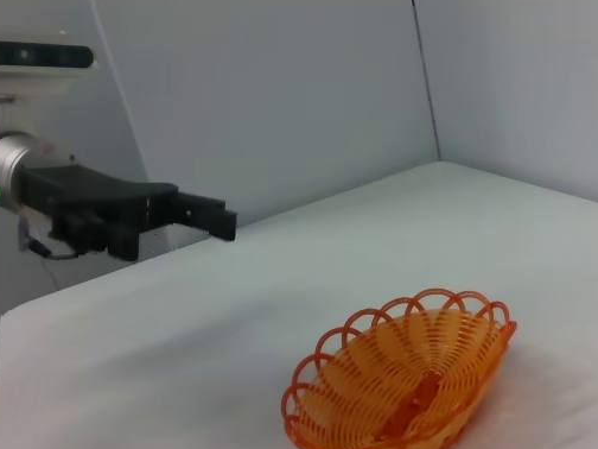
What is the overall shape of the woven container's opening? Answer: An elongated oval
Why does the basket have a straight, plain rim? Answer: Its rim is actually looped and scalloped.
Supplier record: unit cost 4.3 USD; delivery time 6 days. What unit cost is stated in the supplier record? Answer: 4.3 USD
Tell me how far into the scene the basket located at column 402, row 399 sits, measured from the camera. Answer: Approximately 18.8 inches
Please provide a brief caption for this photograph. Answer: Orange woven basket near a robotic gripper
